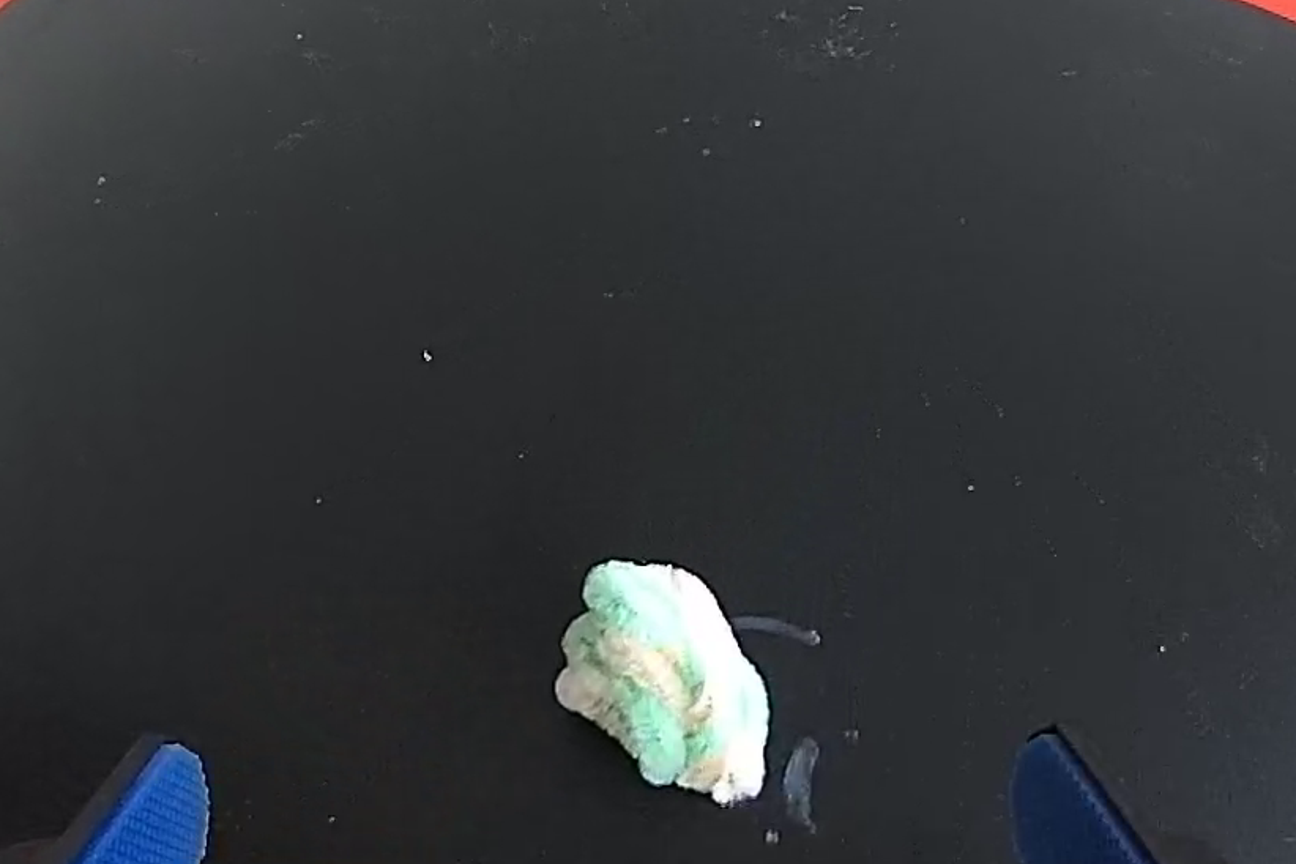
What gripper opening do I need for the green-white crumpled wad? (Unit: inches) 1.2 inches
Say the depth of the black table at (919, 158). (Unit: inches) 8.0 inches
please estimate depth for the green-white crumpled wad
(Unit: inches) 5.1 inches
